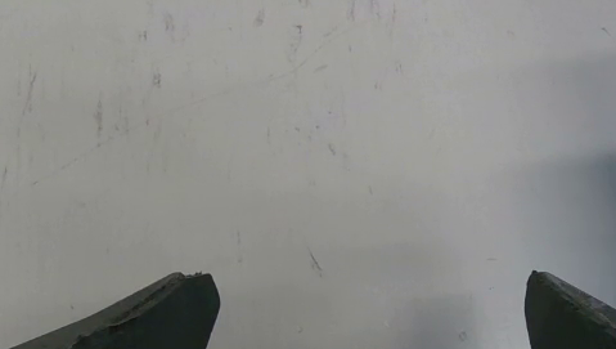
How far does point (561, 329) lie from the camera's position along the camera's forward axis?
11.6 centimetres

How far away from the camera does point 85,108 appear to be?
0.224m

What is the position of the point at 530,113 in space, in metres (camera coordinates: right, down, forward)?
(0.088, -0.024, 0.215)

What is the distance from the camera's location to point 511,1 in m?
0.233

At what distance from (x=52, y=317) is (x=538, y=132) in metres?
0.189

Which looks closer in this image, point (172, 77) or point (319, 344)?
point (319, 344)

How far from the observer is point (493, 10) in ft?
0.762

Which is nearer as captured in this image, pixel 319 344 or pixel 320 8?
pixel 319 344

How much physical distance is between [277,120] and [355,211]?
0.155ft

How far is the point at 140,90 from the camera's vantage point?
225 mm

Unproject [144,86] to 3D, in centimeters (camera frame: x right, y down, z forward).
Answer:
(-6.2, -3.3, 22.6)

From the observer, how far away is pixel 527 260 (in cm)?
19.4

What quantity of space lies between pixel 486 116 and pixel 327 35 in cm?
7.2

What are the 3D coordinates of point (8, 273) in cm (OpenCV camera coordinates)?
(-10.3, 3.5, 20.2)

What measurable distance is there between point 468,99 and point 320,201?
2.83 inches

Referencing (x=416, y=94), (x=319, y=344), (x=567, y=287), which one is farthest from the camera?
(x=416, y=94)

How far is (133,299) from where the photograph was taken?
0.121 m

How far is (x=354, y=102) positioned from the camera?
22.1 centimetres

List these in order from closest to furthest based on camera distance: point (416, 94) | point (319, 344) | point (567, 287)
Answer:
1. point (567, 287)
2. point (319, 344)
3. point (416, 94)

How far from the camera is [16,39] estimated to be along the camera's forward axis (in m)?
0.238

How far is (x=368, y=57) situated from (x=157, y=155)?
9.0 cm

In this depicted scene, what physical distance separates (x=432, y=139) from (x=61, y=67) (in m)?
0.148

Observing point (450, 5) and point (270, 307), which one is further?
point (450, 5)
